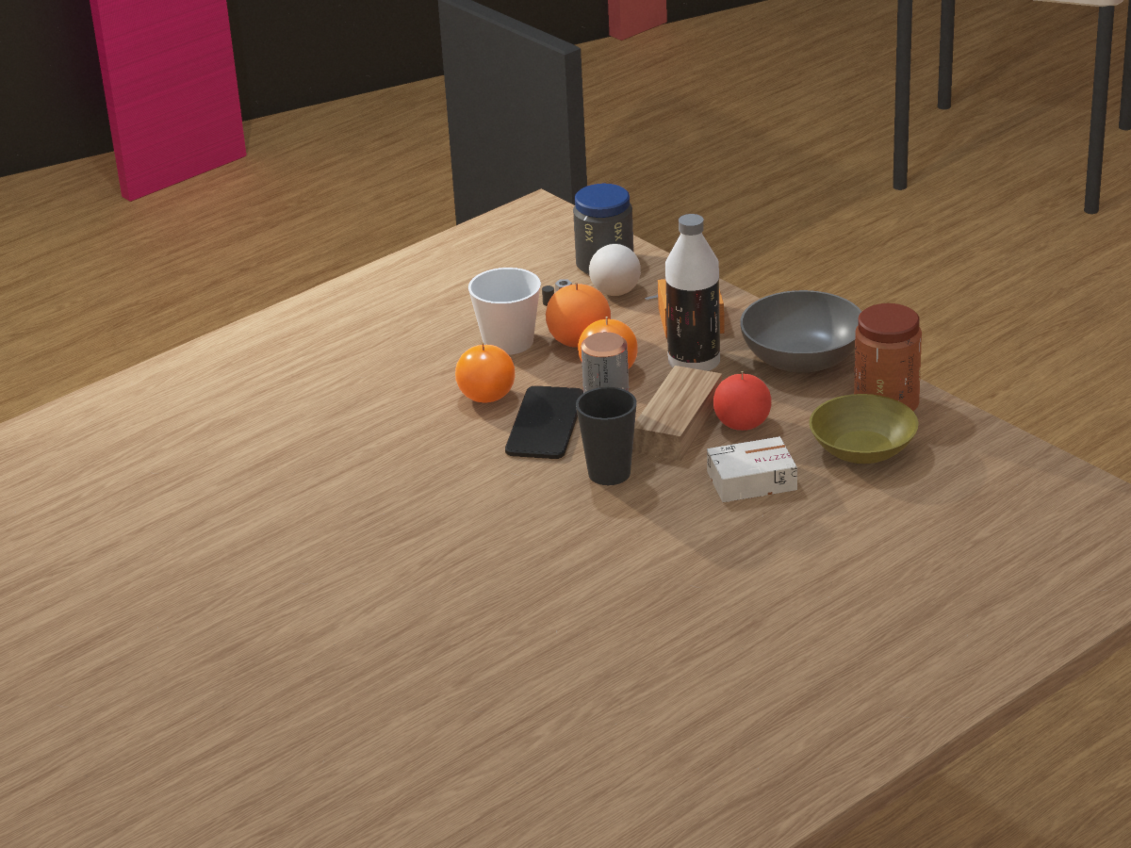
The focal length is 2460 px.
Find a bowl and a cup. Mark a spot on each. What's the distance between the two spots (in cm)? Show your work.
Bowl: pixel (863, 427), depth ≈ 288.5 cm
Cup: pixel (506, 307), depth ≈ 302.5 cm
Difference in the image plane ≈ 44.7 cm
Depth difference = 302.5 - 288.5 = 14.0 cm
Straight-line distance = √(difference in the image plane² + depth difference²) = √(44.7² + 14.0²) = 46.8 cm
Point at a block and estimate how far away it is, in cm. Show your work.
Location: (676, 413)
Edge pixels: (653, 397), (701, 428)
Span in the image = √((701 - 653)² + (428 - 397)²) = 57 px
Real span ≈ 6.9 cm
Distance from the camera = focal length × real span / span in the image = 2460 × 6.9 / 57 = 297.8 cm
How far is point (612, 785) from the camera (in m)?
2.386
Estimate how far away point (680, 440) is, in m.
2.841
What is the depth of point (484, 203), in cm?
444.4
